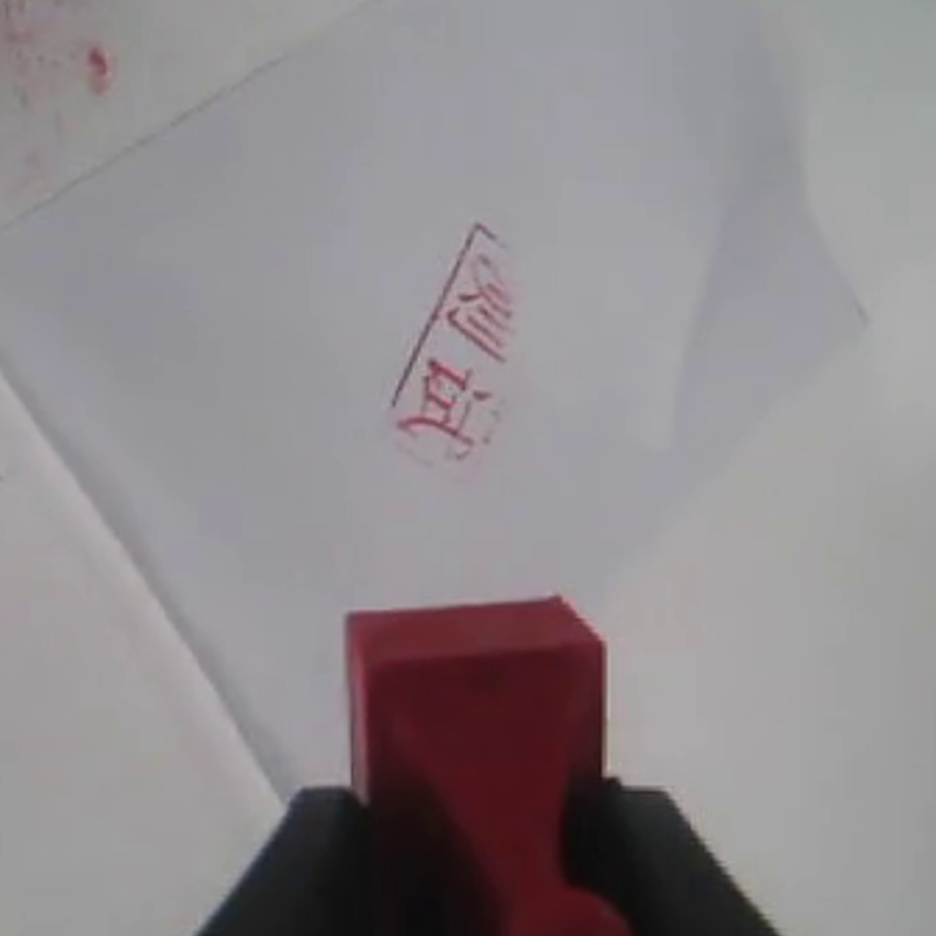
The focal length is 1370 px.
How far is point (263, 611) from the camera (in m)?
0.202
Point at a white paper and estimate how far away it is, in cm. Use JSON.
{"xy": [218, 252], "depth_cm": 19.7}
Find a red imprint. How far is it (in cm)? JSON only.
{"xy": [452, 385], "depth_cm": 22.1}
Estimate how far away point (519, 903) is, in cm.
9.5
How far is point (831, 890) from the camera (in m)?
0.278
